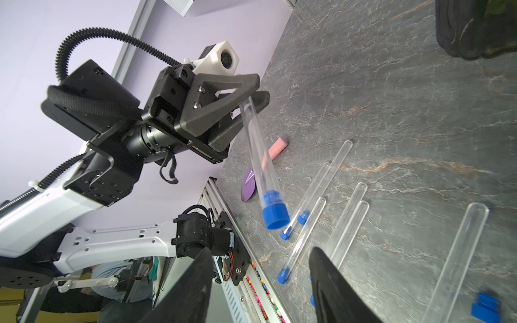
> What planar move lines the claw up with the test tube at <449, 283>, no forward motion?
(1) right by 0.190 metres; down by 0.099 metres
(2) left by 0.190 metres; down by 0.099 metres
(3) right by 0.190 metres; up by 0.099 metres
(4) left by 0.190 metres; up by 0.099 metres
1
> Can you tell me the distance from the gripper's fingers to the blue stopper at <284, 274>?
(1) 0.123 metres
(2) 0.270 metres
2
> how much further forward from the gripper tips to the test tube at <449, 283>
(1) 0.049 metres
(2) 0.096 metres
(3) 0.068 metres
1
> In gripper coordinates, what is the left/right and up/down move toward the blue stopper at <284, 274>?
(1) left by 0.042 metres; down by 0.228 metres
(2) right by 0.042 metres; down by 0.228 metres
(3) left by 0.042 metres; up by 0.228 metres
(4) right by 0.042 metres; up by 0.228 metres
2
